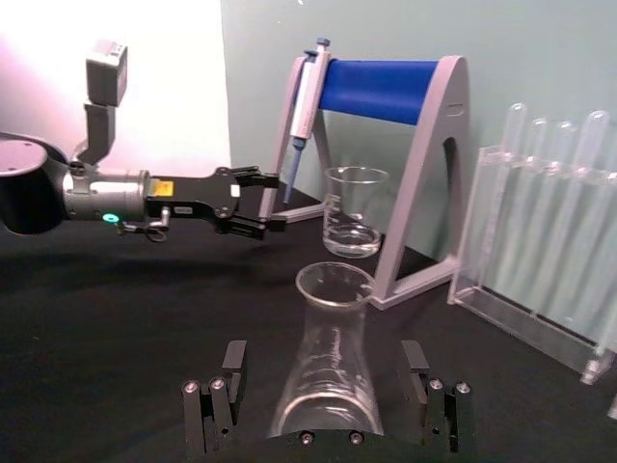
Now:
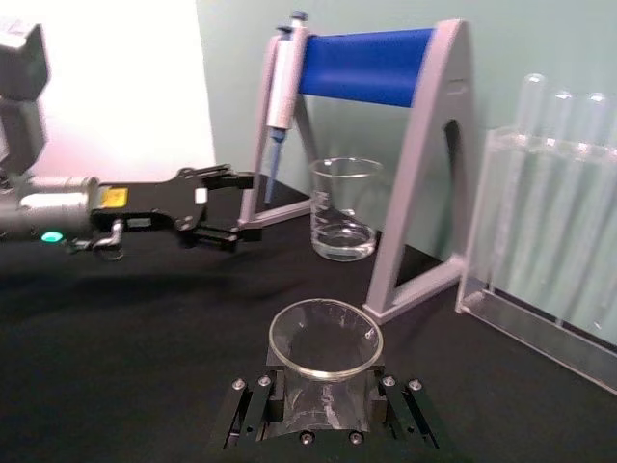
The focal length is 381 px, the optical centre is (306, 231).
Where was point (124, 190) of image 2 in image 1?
[171, 182]
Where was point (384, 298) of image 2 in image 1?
[386, 287]
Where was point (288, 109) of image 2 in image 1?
[309, 121]
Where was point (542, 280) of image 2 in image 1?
[523, 279]
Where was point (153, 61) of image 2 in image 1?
[181, 71]
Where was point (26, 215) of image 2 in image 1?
[94, 198]
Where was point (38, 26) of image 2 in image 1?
[126, 48]
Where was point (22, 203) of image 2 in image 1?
[91, 188]
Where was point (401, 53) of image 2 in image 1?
[410, 80]
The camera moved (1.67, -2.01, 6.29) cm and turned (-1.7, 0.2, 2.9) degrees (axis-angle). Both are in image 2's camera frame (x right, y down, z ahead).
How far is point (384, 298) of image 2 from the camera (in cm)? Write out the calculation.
Same point in image 1: (386, 287)
Lens distortion: small
Corrected for the turn = (386, 287) rotated by (1.7, -0.2, -2.9) degrees = (387, 271)
Shift in y = 271 - 298 = -27 px
Pixels from centre = 271 - 231 = 40 px
Depth = (focal length · move down - pixels from centre · move ahead) / shift = (381 · (-2.01) - 40 · 6.29) / (-27) = (-765.81 - 251.6) / (-27) = -1017.41 / (-27) = 37.7 cm
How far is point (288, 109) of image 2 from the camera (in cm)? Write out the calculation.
Same point in image 1: (309, 121)
Lens distortion: small
Corrected for the turn = (309, 121) rotated by (1.7, -0.2, -2.9) degrees = (302, 109)
Shift in x = 302 - 288 = 14 px
Pixels from centre = 302 - 306 = -4 px
Depth = (focal length · move right - pixels from centre · move ahead) / shift = (381 · 1.67 - (-4) · 6.29) / 14 = (636.27 - (-25.16)) / 14 = 661.43 / 14 = 47.2 cm
